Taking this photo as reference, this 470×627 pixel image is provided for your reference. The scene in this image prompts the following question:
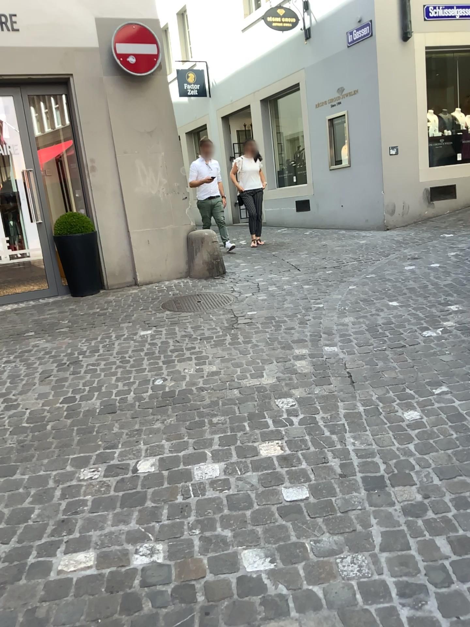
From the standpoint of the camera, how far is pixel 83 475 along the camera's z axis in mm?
2318

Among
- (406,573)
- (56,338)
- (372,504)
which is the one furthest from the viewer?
(56,338)

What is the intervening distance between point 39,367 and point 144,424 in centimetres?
130

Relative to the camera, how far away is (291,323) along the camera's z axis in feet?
13.4

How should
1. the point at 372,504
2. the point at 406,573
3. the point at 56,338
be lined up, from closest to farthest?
the point at 406,573
the point at 372,504
the point at 56,338

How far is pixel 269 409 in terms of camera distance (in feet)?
9.10

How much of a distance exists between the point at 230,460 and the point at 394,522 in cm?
77

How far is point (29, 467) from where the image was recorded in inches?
95.1

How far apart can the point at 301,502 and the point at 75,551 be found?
844 millimetres

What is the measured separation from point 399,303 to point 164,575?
3125 mm

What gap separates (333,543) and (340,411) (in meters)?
0.95

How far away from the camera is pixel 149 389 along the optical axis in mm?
3143

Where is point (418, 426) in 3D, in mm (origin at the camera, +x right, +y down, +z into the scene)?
(856, 536, 2443)

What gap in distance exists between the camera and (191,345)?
12.5ft

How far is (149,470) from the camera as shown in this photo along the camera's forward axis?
7.59 feet

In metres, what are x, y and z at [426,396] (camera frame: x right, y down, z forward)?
(0.99, 0.44, 2.72)

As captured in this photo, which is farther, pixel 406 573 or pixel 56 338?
pixel 56 338

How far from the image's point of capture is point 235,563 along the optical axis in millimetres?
1733

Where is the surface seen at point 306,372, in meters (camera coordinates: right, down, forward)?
(0.43, 0.37, 3.18)

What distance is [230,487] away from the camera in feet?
7.03

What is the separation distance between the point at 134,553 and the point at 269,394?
1298 millimetres

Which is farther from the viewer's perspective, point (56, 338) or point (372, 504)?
point (56, 338)
